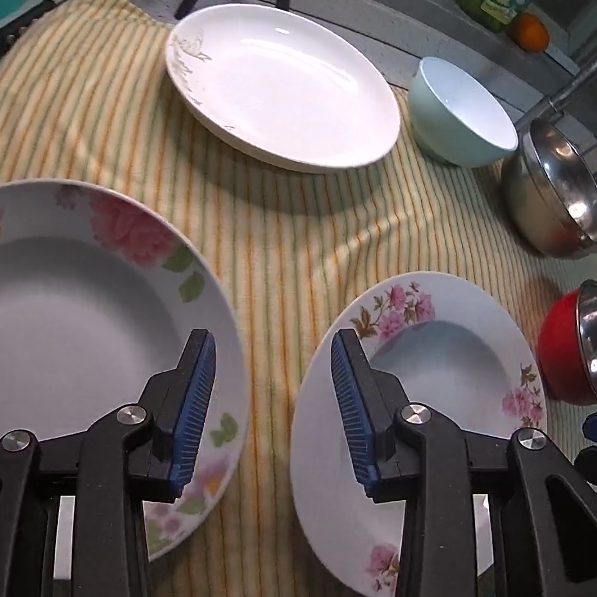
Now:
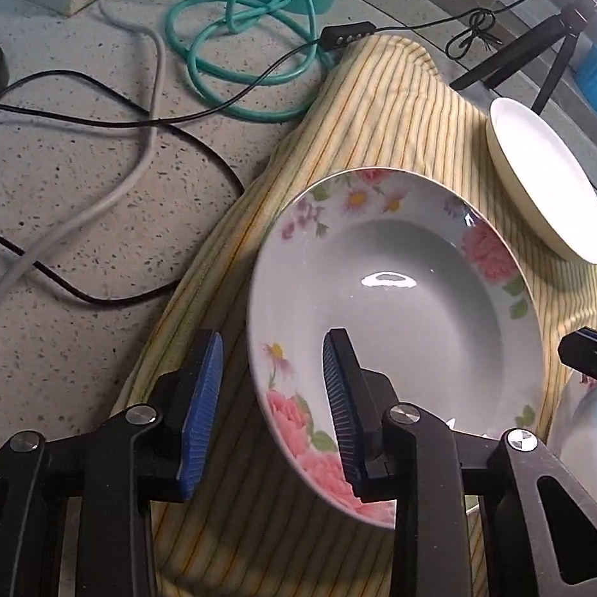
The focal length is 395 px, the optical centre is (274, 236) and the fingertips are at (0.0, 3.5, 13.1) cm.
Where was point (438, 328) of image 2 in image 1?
[101, 346]
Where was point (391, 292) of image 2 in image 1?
[34, 320]
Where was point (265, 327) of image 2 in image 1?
out of view
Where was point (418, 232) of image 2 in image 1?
[38, 243]
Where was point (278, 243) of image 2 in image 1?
out of view
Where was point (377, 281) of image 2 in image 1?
[15, 314]
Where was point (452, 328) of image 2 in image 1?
[121, 338]
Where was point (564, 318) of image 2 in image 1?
[335, 249]
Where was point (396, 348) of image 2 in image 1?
[51, 386]
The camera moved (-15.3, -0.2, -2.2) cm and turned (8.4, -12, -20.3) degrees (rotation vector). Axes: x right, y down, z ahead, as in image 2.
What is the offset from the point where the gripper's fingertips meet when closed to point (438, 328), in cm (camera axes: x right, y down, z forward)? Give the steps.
Same point in image 1: (101, 346)
Lens distortion: too large to triangulate
Estimated depth ≈ 20.0 cm
Right of the camera ≈ 9.0 cm
Down from the camera ≈ 5.1 cm
Offset = (right, down, depth) − fingertips = (9.0, 5.1, 20.0) − (0.0, 3.5, 13.1) = (9.0, 1.6, 6.9) cm
Between the fingers? no
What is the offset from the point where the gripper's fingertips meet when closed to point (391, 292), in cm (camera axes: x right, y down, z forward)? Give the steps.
Same point in image 1: (34, 320)
Lens distortion: too large to triangulate
Estimated depth ≈ 20.0 cm
Right of the camera ≈ 6.2 cm
Down from the camera ≈ 2.9 cm
Offset = (right, down, depth) − fingertips = (6.2, 2.9, 20.0) − (0.0, 3.5, 13.1) = (6.2, -0.6, 6.9) cm
Between the fingers? no
